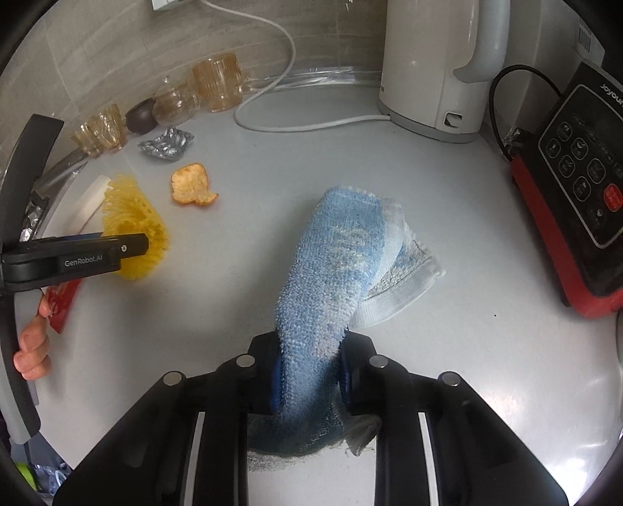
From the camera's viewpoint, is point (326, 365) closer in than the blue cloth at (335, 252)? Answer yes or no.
yes

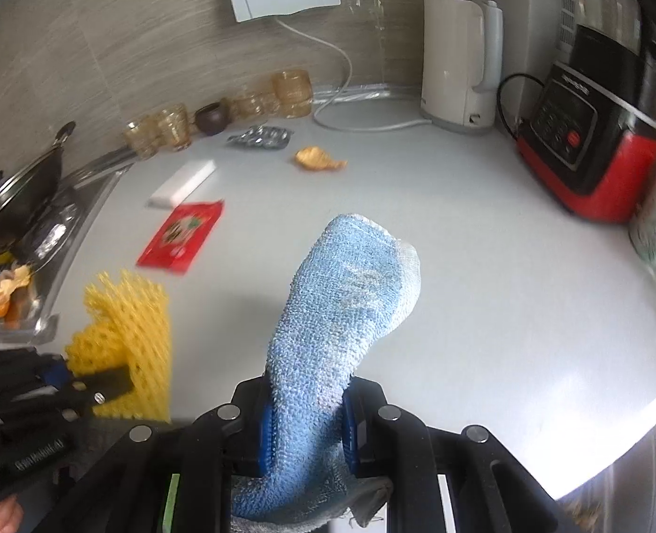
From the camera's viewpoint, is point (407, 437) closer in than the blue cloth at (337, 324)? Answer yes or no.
yes

